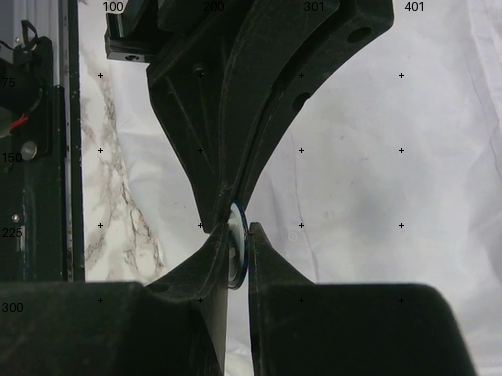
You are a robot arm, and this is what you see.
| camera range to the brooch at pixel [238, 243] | 14 cm |
